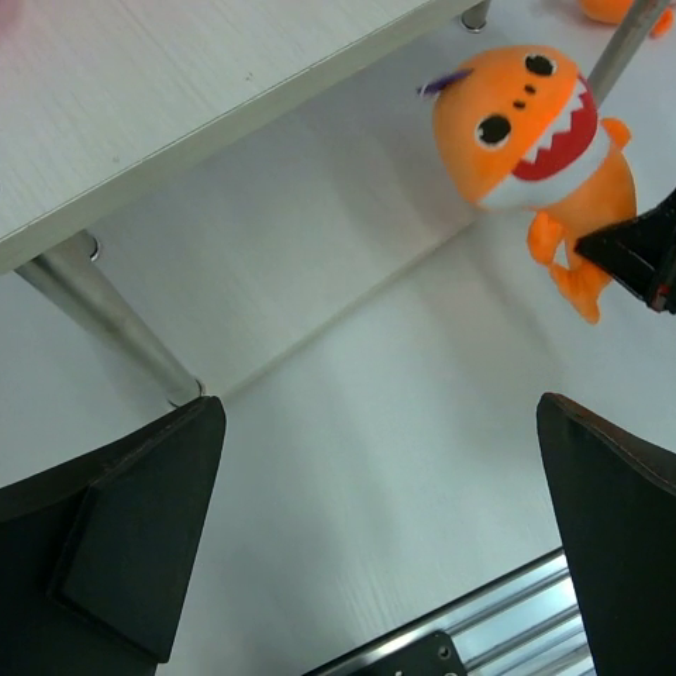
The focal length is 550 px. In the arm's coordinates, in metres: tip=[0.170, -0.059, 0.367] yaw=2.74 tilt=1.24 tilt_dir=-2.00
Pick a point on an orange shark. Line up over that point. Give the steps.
Orange shark: at (526, 141)
Going straight down, the gripper lands at: (348, 505)
Gap right in the image ≈ 0.105 m
Gap up in the image ≈ 0.211 m
Image right, in the arm's axes = (cos(yaw), sin(yaw)) = (cos(2.74), sin(2.74)) = (-0.920, 0.391)
Image up, in the arm's axes = (-sin(yaw), cos(yaw)) = (-0.391, -0.920)
Move = gap right × image right + gap up × image up = 0.105 × (-0.920, 0.391) + 0.211 × (-0.391, -0.920) = (-0.179, -0.153) m
New position = tip + move = (0.170, -0.059) + (-0.179, -0.153) = (-0.009, -0.212) m
Length of the move = √((-0.179)² + (-0.153)²) = 0.235 m
Lined up before moving (within 0.02 m)? 0.235 ≥ 0.02, so no
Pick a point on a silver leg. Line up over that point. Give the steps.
Silver leg: at (62, 273)
Going straight down, the gripper lands at: (348, 505)
Gap right in the image ≈ -0.120 m
Gap up in the image ≈ 0.064 m
Image right, in the arm's axes = (cos(yaw), sin(yaw)) = (cos(2.74), sin(2.74)) = (-0.920, 0.391)
Image up, in the arm's axes = (-sin(yaw), cos(yaw)) = (-0.391, -0.920)
Move = gap right × image right + gap up × image up = -0.120 × (-0.920, 0.391) + 0.064 × (-0.391, -0.920) = (0.085, -0.106) m
New position = tip + move = (0.170, -0.059) + (0.085, -0.106) = (0.255, -0.165) m
Length of the move = √(0.085² + (-0.106)²) = 0.136 m
Lined up before moving (within 0.02 m)? 0.136 ≥ 0.02, so no
